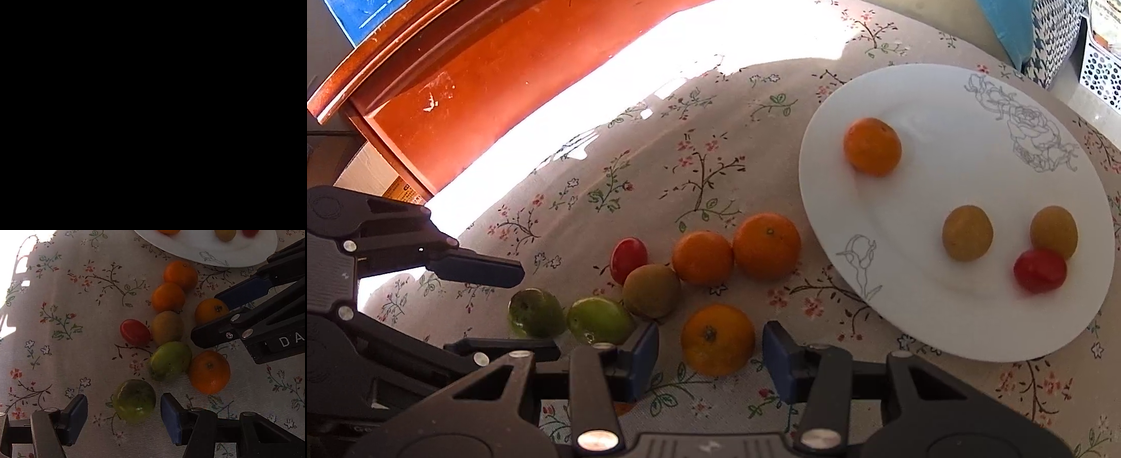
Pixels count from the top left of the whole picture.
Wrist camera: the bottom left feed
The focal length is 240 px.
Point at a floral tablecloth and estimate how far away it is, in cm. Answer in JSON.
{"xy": [67, 300], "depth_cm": 22.5}
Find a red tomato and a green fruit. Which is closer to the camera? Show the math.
Red tomato: at (135, 332), depth ≈ 19.1 cm
Green fruit: at (134, 401), depth ≈ 14.8 cm
Depths: 14.8 < 19.1
Answer: green fruit
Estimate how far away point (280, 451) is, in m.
0.06
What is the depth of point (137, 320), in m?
0.20
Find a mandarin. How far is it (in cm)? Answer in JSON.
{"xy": [210, 310], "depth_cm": 18.4}
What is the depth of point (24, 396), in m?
0.18
